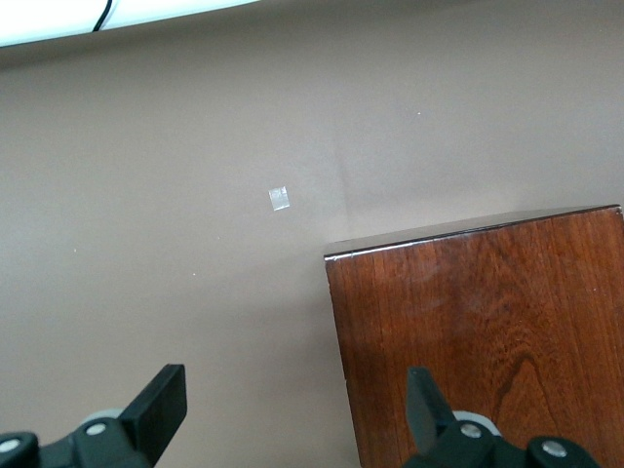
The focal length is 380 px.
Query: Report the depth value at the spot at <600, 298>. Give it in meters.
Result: 0.326 meters.
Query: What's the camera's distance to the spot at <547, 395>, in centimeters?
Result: 32.9 centimeters.
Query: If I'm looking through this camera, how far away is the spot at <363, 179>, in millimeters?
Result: 542 millimeters.
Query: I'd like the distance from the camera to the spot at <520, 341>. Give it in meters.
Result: 0.329 meters.
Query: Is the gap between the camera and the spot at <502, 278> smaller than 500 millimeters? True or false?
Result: True.
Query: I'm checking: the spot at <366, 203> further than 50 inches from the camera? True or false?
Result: False.
